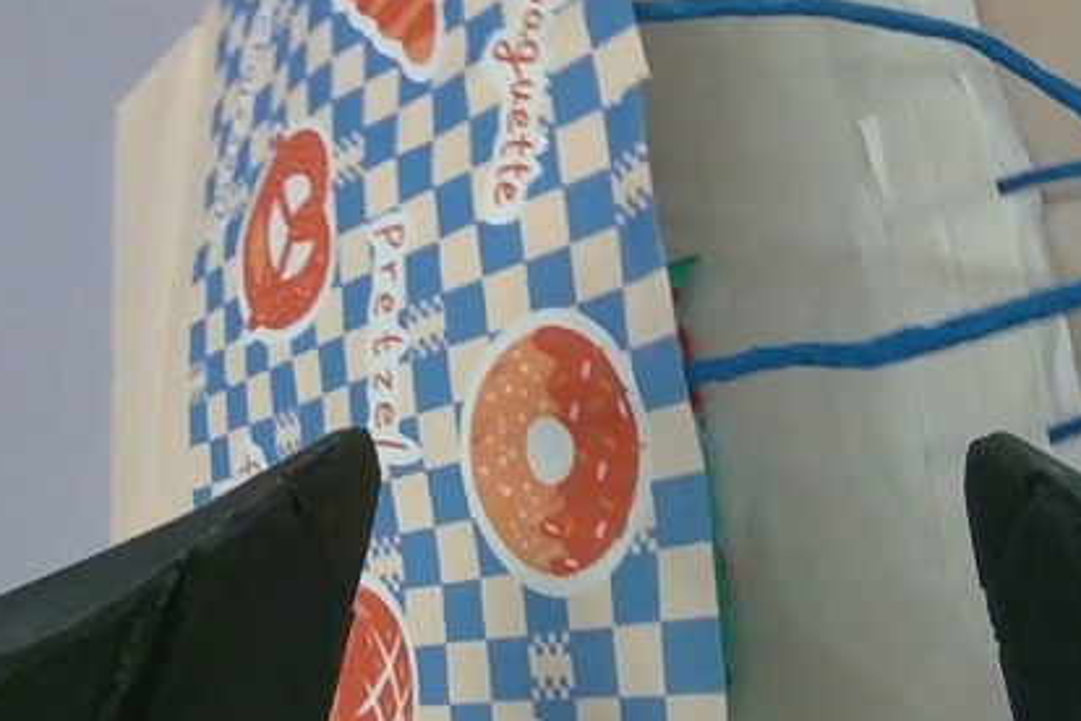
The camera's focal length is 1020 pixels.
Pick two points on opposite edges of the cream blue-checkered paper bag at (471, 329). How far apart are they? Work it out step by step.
Actual span ~ 31.1 cm
Opposite edges: (116, 329), (1061, 329)
Span in pixels = 1061 - 116 = 945 px
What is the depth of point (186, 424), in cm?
29.0
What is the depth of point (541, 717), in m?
0.186
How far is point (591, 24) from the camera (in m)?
0.193
